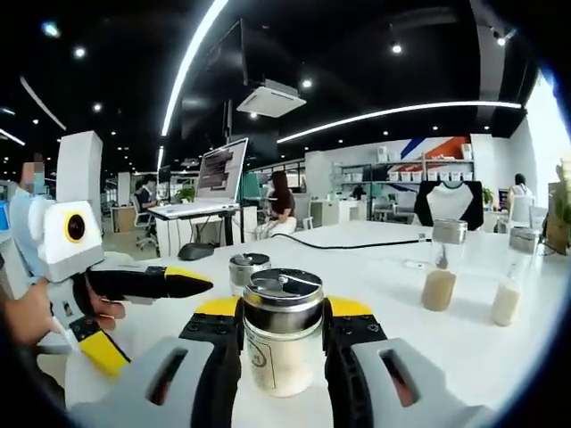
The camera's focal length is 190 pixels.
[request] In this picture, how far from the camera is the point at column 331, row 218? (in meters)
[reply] 3.377 meters
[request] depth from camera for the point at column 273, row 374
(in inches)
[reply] 3.2 inches
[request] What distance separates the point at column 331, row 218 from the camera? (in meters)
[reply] 3.377 meters
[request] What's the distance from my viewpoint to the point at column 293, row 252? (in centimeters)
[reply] 49.8 centimeters
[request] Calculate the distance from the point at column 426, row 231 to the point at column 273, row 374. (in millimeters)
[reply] 858 millimeters
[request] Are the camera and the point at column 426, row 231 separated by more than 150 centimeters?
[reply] no
